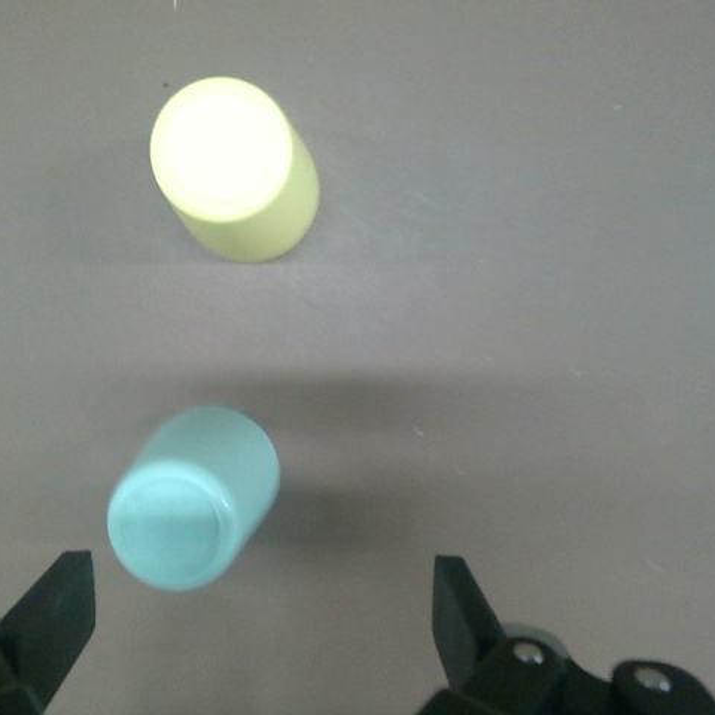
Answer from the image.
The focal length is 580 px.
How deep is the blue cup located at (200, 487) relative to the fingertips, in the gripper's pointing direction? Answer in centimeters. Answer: About 5.4 centimeters, forward only.
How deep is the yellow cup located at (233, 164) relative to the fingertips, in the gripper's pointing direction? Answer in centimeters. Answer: About 7.3 centimeters, forward only.
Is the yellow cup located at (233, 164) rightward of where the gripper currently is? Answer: no
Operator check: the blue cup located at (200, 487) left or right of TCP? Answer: Confirmed: left.
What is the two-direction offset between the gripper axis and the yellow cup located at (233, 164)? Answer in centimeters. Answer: It's 1.7 centimeters to the left and 12.7 centimeters up.
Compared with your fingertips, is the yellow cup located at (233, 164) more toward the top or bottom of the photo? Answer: The yellow cup located at (233, 164) is nearer the top of the photo than the fingertips.
